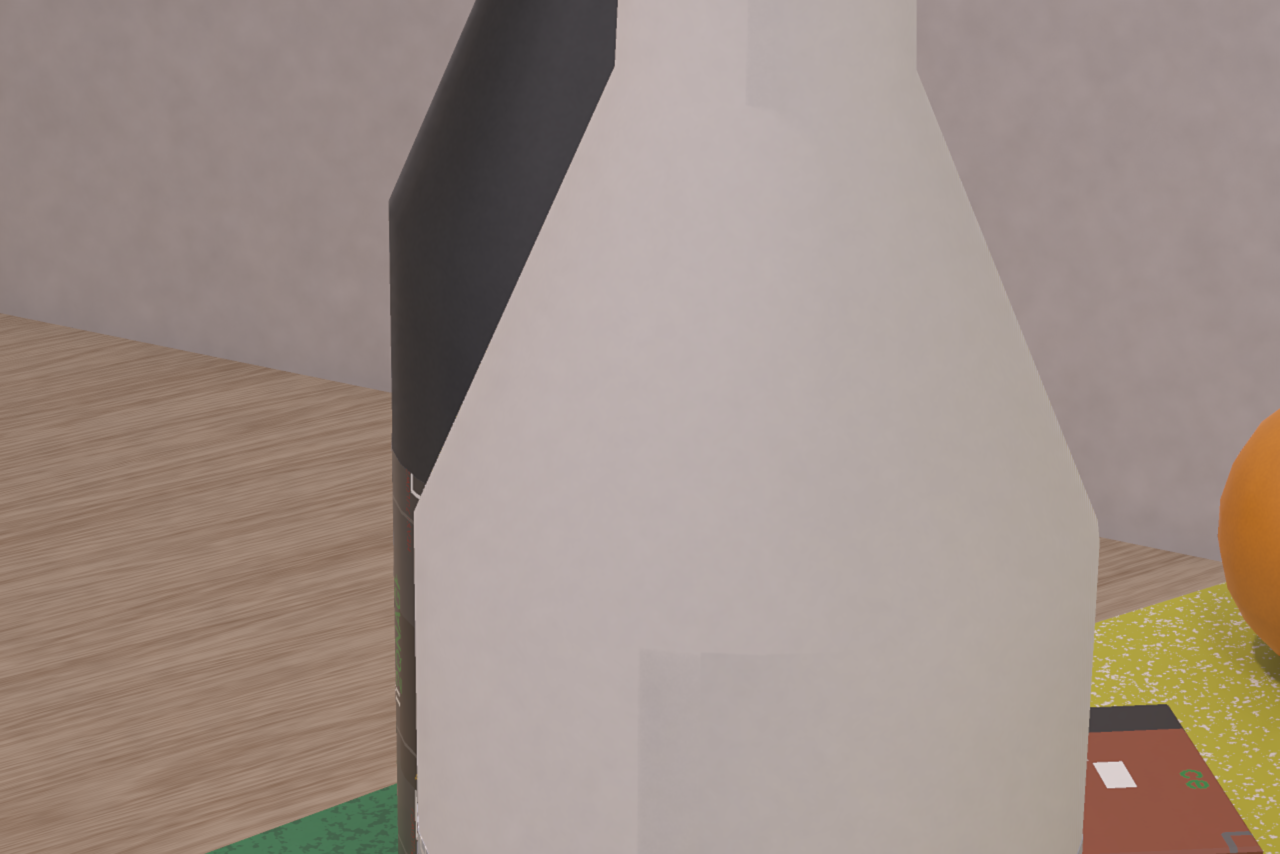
the spot at pixel <545, 590> z distance from camera:
0.35 m.
measured depth of the spot at pixel <234, 552>:
3.14 m.
the spot at pixel <1197, 55> camera range:
3.01 m.
closer: the spot at pixel <308, 450> or the spot at pixel <1153, 815>:
The spot at pixel <1153, 815>.
spatial distance the spot at pixel <1197, 55> to the spot at pixel <399, 825>:
2.57 m.
the spot at pixel <1048, 250> camera depth:
3.14 m.
depth to the spot at pixel <399, 825>:
0.52 m.
